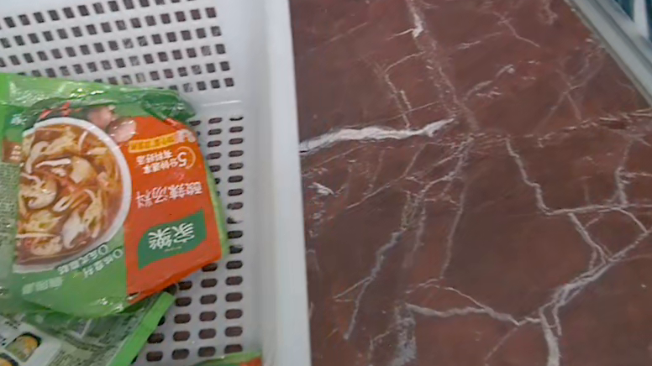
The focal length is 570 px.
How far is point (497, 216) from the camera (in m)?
0.354
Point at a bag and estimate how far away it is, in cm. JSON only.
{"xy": [88, 208], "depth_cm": 36.8}
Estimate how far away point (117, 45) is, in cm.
39.8
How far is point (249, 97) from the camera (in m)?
0.415
